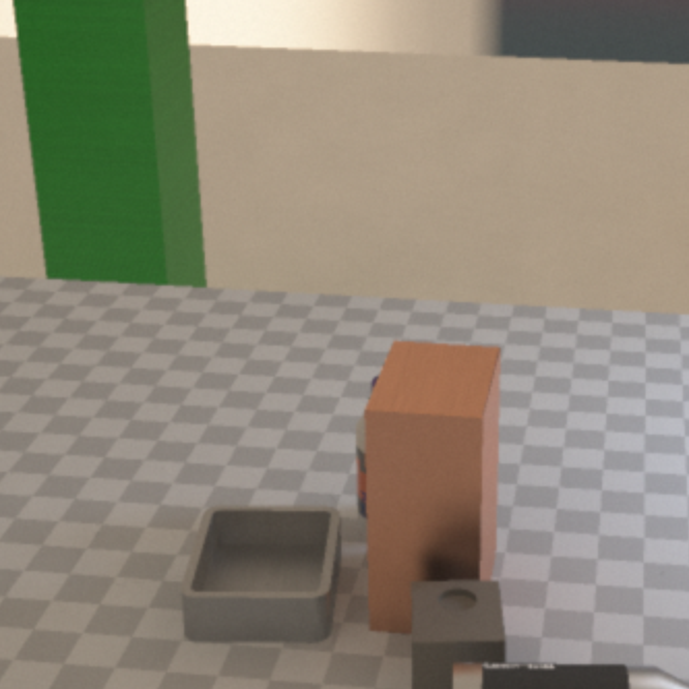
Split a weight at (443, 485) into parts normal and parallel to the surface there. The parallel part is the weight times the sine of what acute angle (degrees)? 90°
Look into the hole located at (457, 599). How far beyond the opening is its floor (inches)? 0.2 in
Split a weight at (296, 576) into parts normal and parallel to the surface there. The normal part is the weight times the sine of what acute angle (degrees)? 90°
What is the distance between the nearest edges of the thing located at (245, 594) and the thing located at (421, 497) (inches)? 0.9 in
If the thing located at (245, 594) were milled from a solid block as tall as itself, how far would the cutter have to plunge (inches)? 1.1 in
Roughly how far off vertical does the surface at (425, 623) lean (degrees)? 90°
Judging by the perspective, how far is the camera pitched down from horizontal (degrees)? 24°
